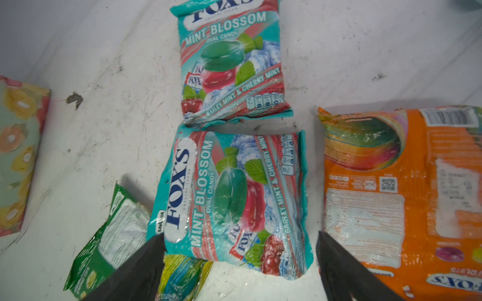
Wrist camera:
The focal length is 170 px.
In image pixels, stepping by dx = x of the green packet at 112,239 minus x of the orange packet at 404,195 moves you which way, left or right?
left

Does a rightward nudge carry the orange packet at 404,195 toward the centre or away from the centre of the image?
away from the centre

